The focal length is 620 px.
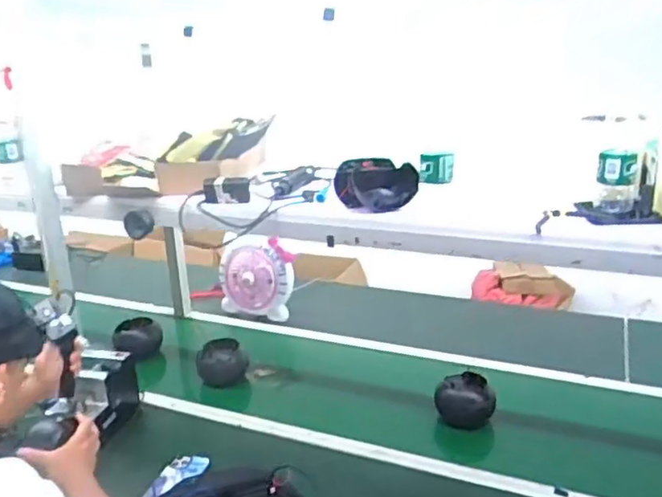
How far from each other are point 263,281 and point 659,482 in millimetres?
1122

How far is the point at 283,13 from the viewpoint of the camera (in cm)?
156.7

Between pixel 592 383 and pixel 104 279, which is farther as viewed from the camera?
pixel 104 279

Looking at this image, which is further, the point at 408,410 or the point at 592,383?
the point at 408,410

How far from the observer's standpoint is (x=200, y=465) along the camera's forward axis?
4.035 ft

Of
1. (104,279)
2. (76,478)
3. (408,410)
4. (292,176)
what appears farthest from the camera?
(104,279)

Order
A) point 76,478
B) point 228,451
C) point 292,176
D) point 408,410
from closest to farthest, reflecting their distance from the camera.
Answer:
point 76,478
point 228,451
point 292,176
point 408,410

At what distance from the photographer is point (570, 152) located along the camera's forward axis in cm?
120.0

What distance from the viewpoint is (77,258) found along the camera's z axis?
2.507 m

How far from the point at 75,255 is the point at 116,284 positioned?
0.652ft

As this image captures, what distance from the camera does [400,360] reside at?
1779 mm

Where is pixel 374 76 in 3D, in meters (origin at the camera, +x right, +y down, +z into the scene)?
(0.110, -0.432, 1.553)

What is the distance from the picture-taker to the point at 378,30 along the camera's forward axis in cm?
152.5

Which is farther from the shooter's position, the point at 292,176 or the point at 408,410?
the point at 408,410

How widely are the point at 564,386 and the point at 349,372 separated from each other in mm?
610

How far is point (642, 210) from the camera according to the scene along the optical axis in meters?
1.067

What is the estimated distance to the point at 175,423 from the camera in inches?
55.41

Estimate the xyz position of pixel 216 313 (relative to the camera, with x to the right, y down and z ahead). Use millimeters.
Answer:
(-351, 200, 1897)

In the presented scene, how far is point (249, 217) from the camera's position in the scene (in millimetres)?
1267

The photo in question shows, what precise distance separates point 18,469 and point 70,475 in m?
0.247

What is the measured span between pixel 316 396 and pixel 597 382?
83.6 cm

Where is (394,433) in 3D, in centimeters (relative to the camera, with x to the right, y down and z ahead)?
(19.0, 54.9, 183.7)

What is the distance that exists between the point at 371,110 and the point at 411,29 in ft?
0.714
